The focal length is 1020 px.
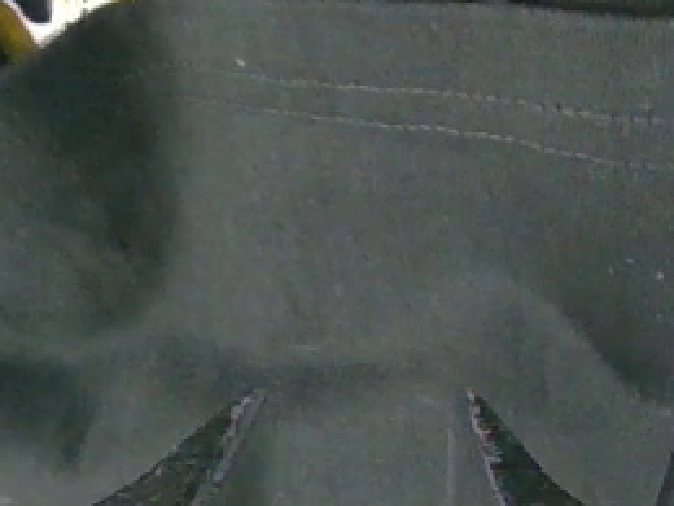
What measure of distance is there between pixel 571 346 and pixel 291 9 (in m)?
0.073

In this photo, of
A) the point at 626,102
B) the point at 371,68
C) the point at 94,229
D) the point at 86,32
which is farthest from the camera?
the point at 94,229

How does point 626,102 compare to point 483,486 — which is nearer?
point 483,486

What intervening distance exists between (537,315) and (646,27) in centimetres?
5.4

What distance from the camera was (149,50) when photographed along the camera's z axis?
18.6 cm

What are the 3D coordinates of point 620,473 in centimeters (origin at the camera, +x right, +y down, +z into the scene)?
(5.0, 3.9, 17.6)

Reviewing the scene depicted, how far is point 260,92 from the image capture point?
18.0cm

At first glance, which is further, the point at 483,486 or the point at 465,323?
the point at 465,323

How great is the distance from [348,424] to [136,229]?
0.058m

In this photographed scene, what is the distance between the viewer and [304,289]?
0.644 feet

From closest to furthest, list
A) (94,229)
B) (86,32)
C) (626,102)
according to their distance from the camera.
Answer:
(626,102) < (86,32) < (94,229)

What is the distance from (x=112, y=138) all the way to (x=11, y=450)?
81mm

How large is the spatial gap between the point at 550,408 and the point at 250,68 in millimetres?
79

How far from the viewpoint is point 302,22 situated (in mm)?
169

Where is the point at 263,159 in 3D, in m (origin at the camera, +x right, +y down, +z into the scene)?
(-0.013, -0.017, 0.187)

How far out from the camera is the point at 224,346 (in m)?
0.212

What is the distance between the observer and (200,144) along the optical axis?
0.193 meters

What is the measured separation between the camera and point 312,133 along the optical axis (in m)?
0.179

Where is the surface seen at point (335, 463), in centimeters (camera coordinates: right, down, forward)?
(0.0, 4.3, 20.9)

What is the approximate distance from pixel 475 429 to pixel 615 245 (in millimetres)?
47

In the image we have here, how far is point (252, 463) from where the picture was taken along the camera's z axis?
135mm

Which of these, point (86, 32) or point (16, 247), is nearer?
point (86, 32)

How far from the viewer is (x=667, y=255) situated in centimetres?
15.2
